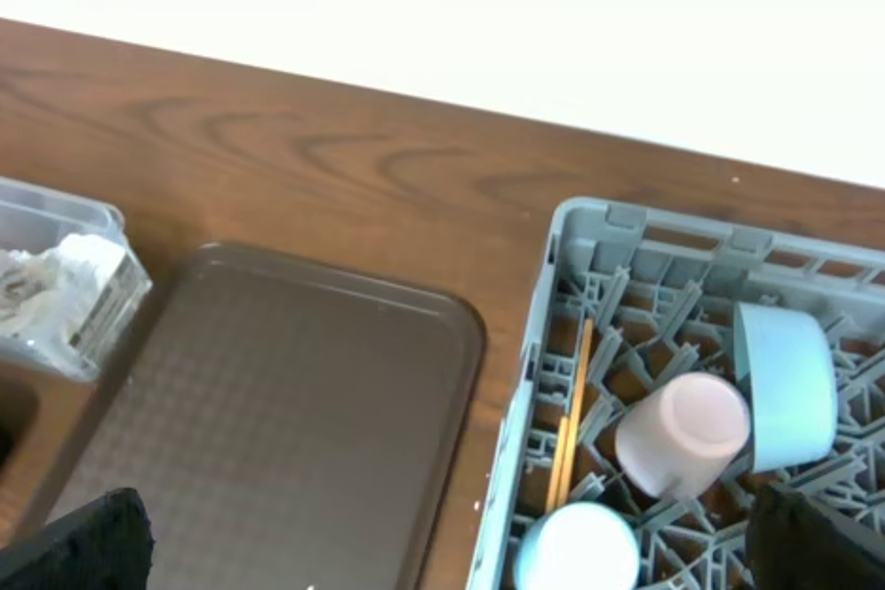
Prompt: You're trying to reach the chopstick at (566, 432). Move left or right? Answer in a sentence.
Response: In this image, the chopstick at (566, 432) sits on the gripper's right.

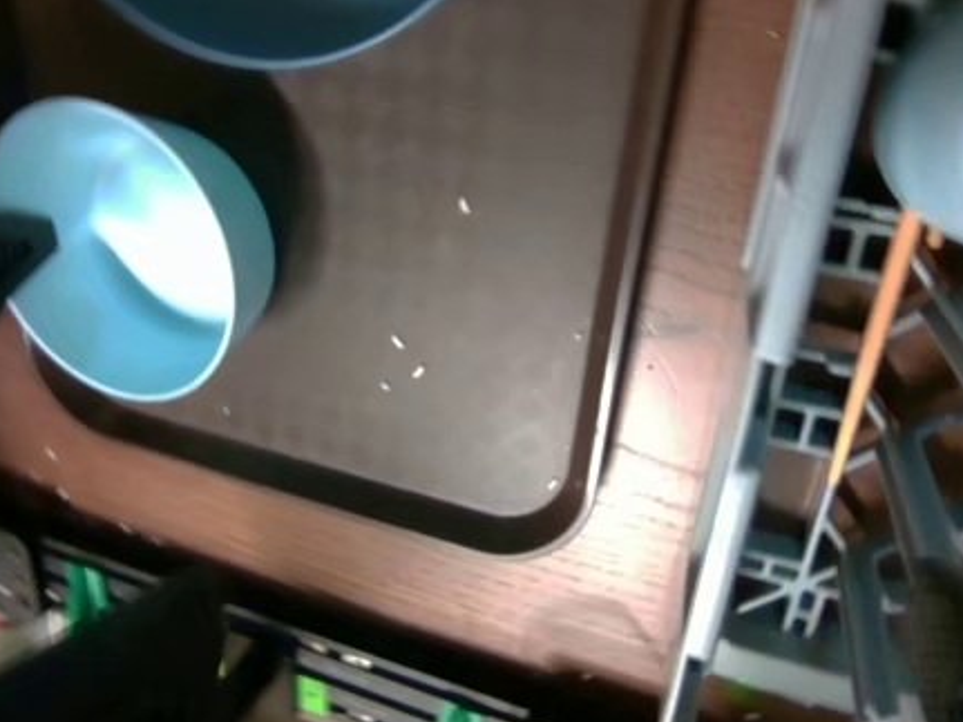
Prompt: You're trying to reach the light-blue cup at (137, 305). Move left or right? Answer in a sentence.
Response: In this image, the light-blue cup at (137, 305) sits on the gripper's left.

